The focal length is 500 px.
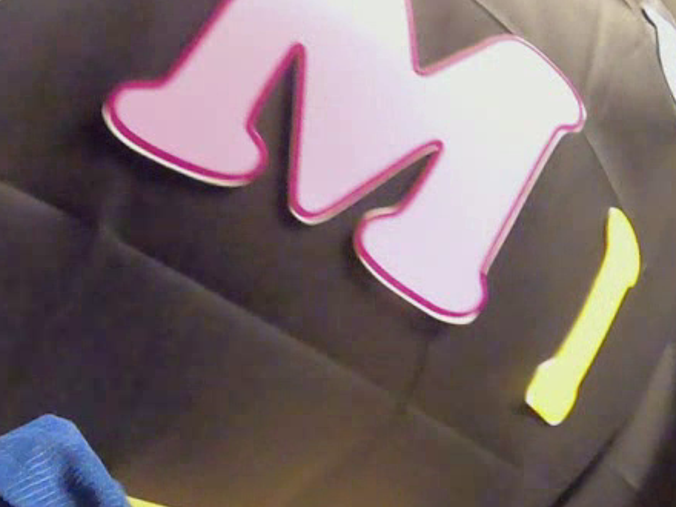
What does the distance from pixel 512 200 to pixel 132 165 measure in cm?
33.6

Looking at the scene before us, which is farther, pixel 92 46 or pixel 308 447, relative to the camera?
pixel 308 447

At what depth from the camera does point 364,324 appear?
16.40 inches

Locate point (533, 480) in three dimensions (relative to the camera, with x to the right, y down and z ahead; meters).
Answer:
(0.360, 0.372, 0.691)

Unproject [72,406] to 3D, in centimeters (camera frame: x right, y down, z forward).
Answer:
(-21.1, 14.1, 33.8)

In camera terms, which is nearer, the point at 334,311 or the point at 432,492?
the point at 334,311

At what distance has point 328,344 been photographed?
40.6cm

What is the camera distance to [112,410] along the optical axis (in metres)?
0.346

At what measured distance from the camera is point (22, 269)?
302 mm

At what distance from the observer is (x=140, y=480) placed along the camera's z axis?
0.365 metres

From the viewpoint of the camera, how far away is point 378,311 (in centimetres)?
41.9

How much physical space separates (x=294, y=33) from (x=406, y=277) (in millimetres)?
229

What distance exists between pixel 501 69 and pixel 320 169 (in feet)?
0.727

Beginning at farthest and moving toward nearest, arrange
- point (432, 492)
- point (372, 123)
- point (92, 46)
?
point (432, 492) → point (372, 123) → point (92, 46)

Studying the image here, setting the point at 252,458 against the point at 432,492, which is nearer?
the point at 252,458

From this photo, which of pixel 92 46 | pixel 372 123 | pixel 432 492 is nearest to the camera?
pixel 92 46

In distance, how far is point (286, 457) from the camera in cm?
43.0

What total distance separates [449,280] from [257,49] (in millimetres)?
262

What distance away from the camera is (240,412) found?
1.276ft

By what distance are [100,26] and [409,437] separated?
51.0 centimetres

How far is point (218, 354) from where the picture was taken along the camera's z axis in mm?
361

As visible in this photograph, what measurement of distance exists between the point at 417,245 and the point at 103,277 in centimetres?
25.0

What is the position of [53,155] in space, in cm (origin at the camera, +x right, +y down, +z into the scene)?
(-18.5, -8.4, 29.0)
